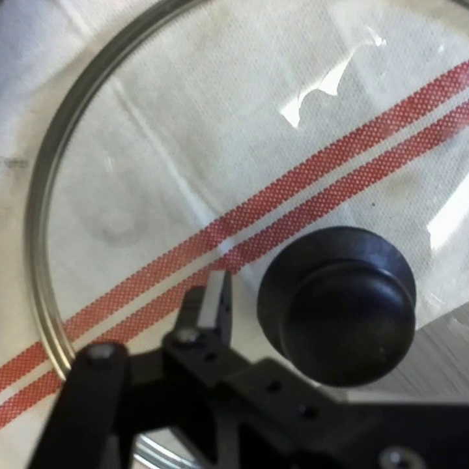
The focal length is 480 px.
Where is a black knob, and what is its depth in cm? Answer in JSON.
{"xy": [337, 282], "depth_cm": 17.1}
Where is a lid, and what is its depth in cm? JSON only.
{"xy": [268, 121], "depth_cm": 19.5}
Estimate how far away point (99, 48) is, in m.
0.187
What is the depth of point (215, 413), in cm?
9.7
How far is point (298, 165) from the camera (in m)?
0.200
